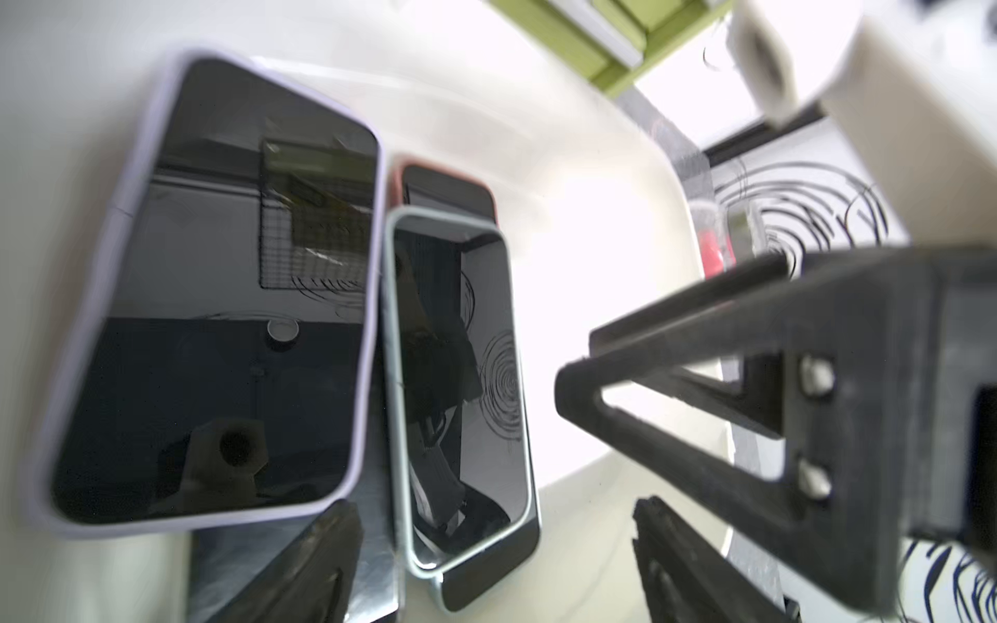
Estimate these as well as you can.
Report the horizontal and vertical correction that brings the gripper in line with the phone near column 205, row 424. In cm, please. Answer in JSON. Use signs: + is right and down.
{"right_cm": -8.4, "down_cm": -1.6}
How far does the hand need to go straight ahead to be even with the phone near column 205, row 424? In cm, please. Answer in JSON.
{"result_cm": 1.4}
